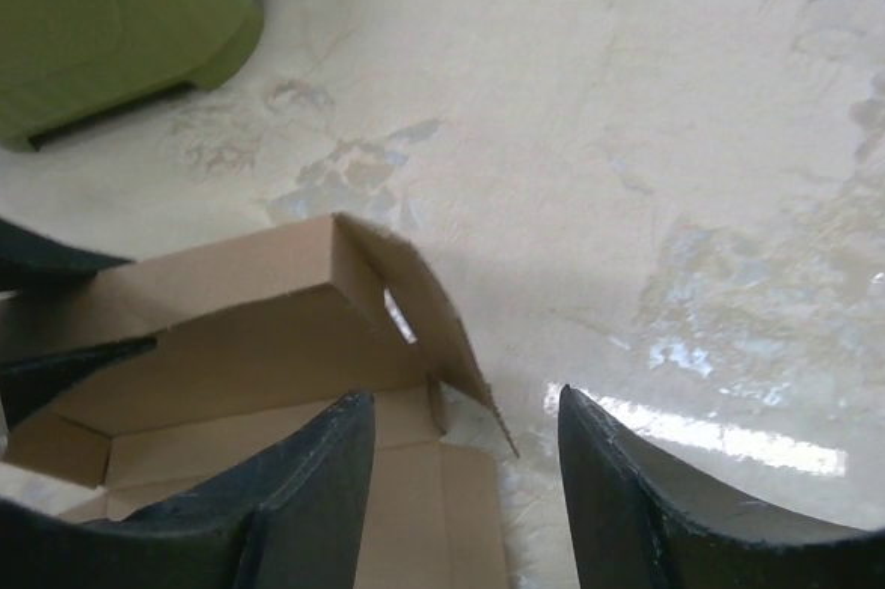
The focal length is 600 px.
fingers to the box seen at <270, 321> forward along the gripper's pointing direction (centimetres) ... 5.5
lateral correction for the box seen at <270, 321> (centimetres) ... left: 6.9
